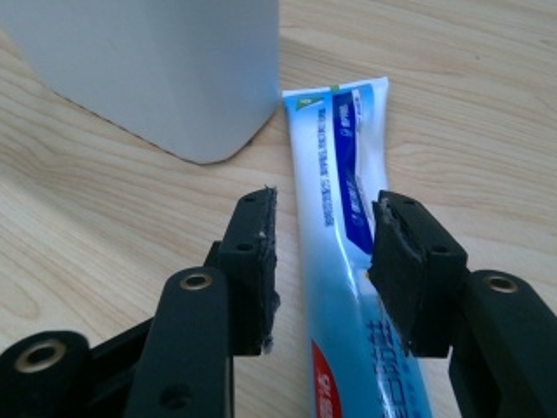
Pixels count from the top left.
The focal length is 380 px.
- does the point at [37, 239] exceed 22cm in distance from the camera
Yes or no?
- no
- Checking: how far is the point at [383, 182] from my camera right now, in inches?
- 6.8in
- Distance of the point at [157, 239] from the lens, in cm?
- 17.1cm
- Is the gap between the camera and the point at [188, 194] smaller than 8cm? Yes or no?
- no
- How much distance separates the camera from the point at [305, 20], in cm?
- 26.5cm
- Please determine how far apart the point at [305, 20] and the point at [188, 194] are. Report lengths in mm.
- 162mm
